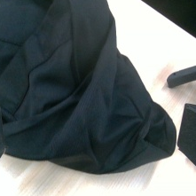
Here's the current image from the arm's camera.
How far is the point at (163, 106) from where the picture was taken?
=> 26.2 centimeters.
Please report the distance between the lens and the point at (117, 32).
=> 30.5 centimeters.
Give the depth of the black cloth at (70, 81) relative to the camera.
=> 13.6 centimeters.
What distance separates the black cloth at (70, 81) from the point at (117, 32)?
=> 19.8 centimeters.
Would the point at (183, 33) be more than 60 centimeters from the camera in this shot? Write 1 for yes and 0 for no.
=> 0
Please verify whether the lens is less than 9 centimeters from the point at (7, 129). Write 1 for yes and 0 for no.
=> 0
